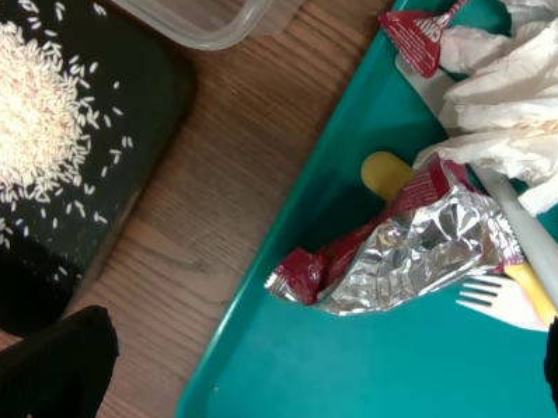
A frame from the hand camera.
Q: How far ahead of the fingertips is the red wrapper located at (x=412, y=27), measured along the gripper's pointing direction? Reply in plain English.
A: 14.3 cm from the fingertips.
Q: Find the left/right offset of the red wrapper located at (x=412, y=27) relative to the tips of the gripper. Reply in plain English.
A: 3.7 cm right.
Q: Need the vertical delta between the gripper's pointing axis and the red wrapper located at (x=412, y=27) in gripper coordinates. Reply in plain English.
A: Target offset 4.0 cm up.
